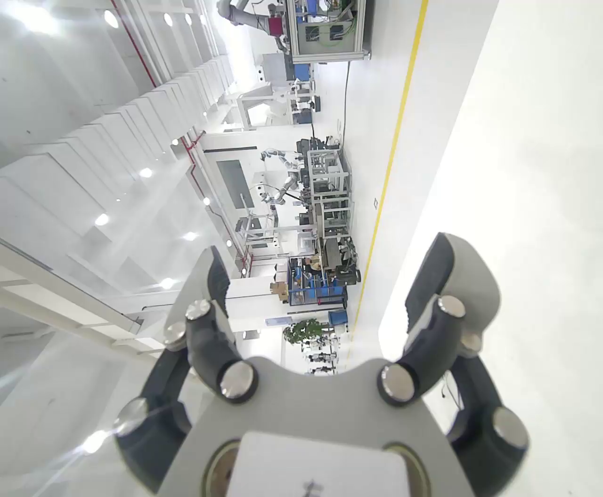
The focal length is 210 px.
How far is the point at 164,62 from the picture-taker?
487.8 centimetres

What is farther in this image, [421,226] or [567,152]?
[421,226]

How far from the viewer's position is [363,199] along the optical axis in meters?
3.419

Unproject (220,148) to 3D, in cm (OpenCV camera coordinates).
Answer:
(-296.1, -248.1, 622.1)

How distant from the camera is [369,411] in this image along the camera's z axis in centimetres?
5.2

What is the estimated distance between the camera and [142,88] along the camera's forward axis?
15.896ft

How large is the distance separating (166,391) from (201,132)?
724.1 centimetres

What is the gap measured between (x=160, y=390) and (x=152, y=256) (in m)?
5.991

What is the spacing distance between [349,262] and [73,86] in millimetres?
5805

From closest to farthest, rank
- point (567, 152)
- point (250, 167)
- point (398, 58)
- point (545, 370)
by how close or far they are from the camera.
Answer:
point (567, 152) < point (545, 370) < point (398, 58) < point (250, 167)

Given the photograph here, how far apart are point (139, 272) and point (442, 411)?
5724 mm

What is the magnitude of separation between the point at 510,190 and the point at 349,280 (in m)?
4.271

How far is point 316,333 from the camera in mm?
5754

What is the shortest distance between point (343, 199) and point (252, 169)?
3582mm

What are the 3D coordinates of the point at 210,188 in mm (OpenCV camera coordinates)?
(-3297, -1341, 6327)

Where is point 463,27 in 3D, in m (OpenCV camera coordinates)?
(0.755, -1.079, 1.105)

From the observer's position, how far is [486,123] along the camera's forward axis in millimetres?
252

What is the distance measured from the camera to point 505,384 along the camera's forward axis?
0.259 m

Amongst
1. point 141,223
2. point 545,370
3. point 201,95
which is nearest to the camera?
point 545,370

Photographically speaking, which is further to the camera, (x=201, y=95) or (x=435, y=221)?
(x=201, y=95)

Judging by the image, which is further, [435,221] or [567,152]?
[435,221]

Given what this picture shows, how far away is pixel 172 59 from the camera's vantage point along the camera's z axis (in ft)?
17.224

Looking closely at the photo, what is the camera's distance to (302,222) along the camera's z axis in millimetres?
5210
